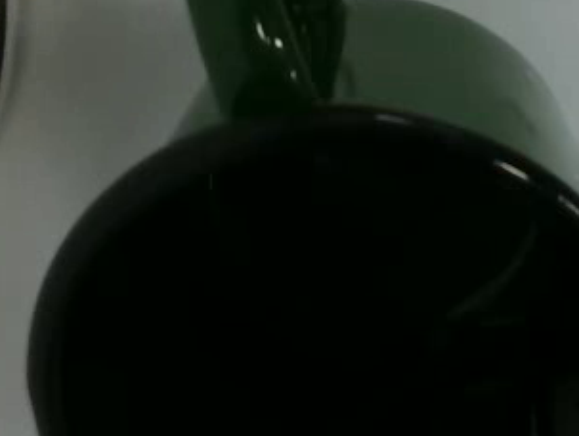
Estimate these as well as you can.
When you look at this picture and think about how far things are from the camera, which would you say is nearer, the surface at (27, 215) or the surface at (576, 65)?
The surface at (576, 65)
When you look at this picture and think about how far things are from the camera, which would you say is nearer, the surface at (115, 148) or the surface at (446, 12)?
The surface at (446, 12)
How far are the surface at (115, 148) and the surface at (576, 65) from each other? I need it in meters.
0.103 metres
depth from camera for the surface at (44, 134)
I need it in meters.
0.266 metres
